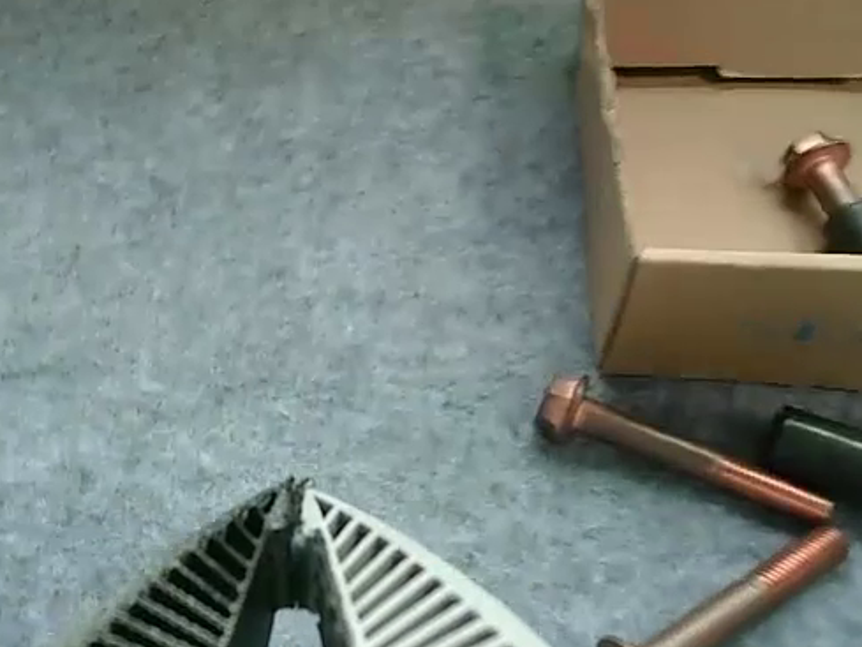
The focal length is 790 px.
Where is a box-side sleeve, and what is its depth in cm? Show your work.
Pixel: (836, 443)
Edges: (828, 497), (853, 427)
Apparent size = √((853 - 828)² + (497 - 427)²) = 74 px
Physical size ≈ 1.9 cm
Distance from the camera = focal length · physical size / apparent size = 790 · 1.9 / 74 = 20.3 cm
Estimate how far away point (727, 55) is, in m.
0.288
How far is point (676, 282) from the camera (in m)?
0.197
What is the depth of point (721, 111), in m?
0.284
